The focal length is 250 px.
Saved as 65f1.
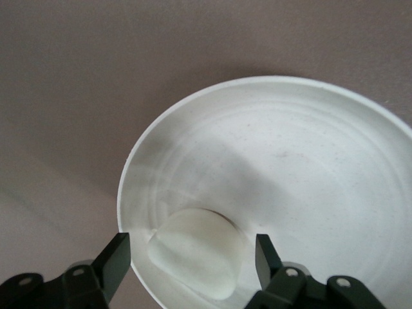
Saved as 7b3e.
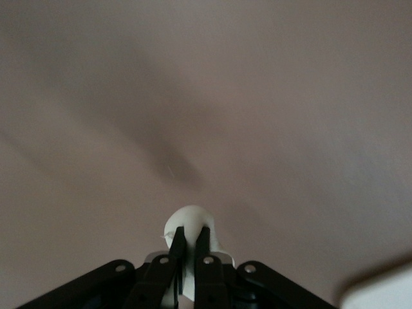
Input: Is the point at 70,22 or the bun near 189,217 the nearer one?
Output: the bun near 189,217
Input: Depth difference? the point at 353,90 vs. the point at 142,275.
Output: 8.5 cm
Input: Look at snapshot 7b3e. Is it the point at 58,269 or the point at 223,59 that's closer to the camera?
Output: the point at 223,59
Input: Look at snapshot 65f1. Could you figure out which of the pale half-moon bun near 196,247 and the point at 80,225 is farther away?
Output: the point at 80,225
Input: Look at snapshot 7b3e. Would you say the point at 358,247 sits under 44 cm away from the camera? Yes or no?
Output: yes
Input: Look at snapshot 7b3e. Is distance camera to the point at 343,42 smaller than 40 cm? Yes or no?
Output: yes
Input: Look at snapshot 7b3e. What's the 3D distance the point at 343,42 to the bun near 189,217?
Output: 17.3 cm
